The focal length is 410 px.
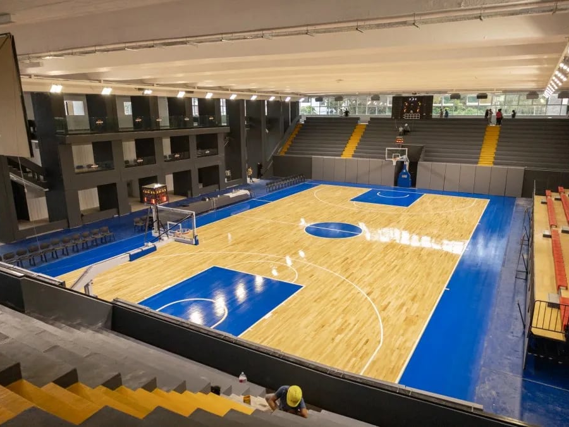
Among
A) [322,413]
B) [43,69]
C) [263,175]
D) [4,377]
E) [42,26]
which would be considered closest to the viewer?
[4,377]

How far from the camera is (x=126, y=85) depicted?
1521 centimetres

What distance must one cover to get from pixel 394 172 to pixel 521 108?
30.9ft

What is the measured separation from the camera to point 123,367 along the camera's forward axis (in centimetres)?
527

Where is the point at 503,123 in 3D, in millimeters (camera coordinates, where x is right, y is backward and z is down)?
(13344, -24685, -5467)

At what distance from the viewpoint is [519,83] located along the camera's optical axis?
1530 centimetres

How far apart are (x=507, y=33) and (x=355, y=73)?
631 centimetres

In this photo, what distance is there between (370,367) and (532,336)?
286 cm

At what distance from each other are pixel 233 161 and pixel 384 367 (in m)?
19.6

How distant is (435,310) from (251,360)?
493 cm

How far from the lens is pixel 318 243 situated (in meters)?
13.8

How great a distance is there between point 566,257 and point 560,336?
415 cm

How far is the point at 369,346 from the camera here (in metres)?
7.74

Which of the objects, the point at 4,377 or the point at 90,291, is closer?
the point at 4,377

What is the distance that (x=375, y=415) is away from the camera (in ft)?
17.4

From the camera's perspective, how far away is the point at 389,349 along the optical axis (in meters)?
7.65

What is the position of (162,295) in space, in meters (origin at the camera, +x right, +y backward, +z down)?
(-2.90, -9.92, 1.96)

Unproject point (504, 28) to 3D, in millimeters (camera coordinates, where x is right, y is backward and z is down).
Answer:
(2989, -5498, -2513)

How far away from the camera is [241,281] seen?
10.7m

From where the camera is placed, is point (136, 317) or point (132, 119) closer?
point (136, 317)

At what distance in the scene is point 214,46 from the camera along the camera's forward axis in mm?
7609

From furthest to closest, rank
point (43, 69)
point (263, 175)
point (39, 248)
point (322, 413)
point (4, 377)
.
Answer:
point (263, 175)
point (39, 248)
point (43, 69)
point (322, 413)
point (4, 377)
